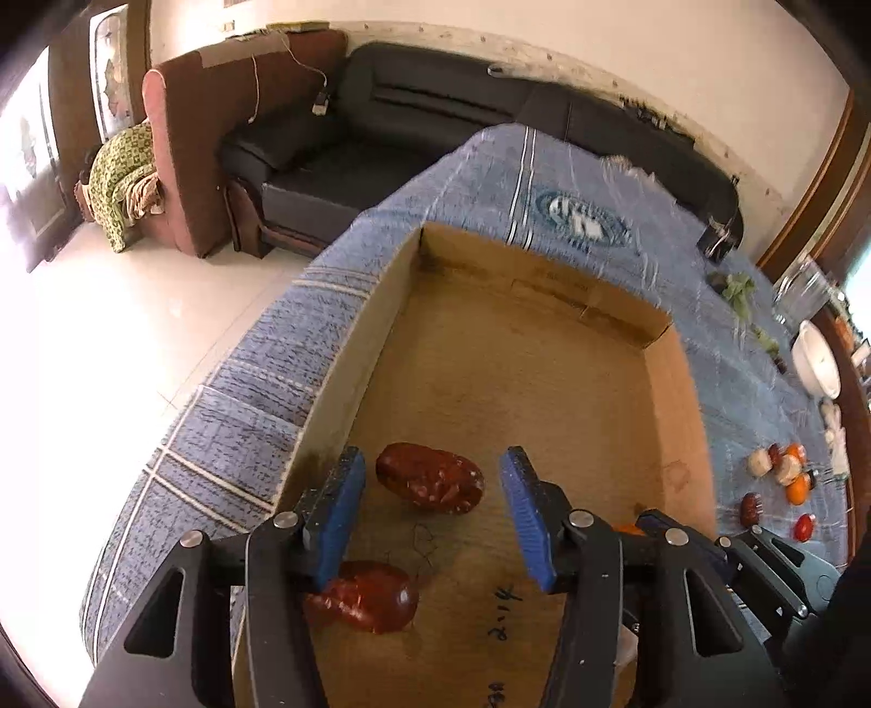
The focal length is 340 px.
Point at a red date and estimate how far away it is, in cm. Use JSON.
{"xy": [436, 480], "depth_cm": 12.0}
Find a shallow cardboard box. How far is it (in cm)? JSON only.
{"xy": [479, 347], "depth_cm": 19.4}
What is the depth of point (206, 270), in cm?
112.8
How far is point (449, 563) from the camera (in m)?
0.12
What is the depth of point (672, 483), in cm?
15.8
